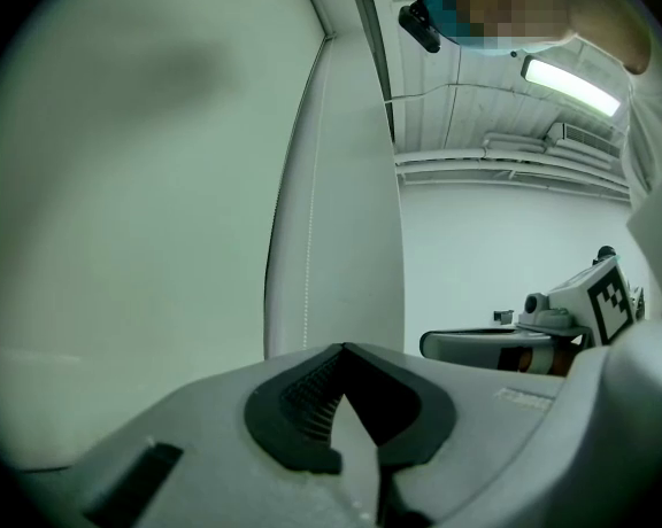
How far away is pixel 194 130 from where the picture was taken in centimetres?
13.3

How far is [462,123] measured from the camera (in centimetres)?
112.7

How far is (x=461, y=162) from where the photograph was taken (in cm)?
127.3

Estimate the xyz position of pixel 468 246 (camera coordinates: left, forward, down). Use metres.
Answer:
(-1.381, 1.464, -0.179)

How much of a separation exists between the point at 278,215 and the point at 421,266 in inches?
63.85

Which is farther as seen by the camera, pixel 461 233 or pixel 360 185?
pixel 461 233

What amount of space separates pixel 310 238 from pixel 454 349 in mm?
246

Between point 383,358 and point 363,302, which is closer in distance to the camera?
point 383,358

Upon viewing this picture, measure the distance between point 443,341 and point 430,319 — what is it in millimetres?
1670

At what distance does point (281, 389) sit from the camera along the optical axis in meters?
0.062

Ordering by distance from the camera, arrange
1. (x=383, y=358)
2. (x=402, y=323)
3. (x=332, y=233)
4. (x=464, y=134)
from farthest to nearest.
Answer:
(x=464, y=134) > (x=332, y=233) > (x=402, y=323) > (x=383, y=358)

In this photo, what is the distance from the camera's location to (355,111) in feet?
1.031

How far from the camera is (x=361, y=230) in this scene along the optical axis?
25.8cm

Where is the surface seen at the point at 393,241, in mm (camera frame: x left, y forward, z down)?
(-89, 238, -32)

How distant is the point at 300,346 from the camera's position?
0.255m

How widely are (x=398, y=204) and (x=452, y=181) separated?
1933mm

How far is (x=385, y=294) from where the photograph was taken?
228 millimetres

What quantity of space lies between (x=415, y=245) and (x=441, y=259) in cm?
30.5

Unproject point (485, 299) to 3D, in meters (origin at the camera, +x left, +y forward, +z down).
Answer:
(-1.480, 1.311, 0.341)

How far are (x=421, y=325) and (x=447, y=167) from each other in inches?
61.15

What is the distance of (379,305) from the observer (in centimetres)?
22.7

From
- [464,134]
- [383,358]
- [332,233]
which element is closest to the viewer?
[383,358]

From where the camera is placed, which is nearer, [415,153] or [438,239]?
[415,153]
